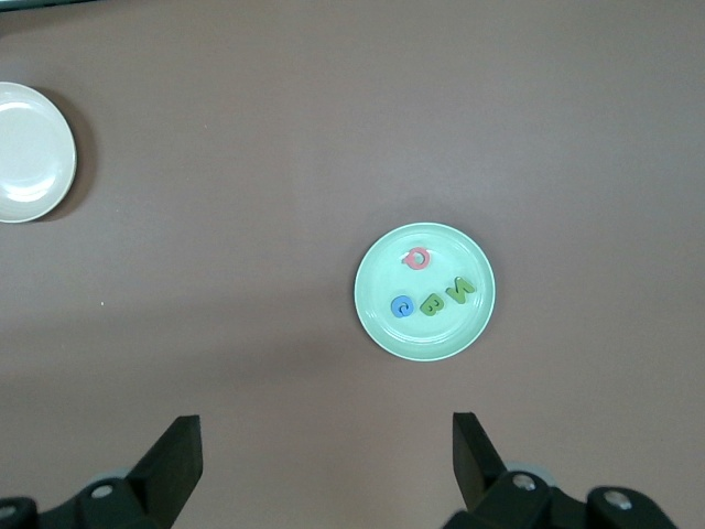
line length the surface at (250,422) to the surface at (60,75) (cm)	59.1
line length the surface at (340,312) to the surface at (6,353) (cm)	53.4
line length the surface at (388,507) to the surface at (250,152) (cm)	57.8
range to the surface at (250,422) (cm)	65.5
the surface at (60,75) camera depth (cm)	62.2
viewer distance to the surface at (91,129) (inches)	24.7
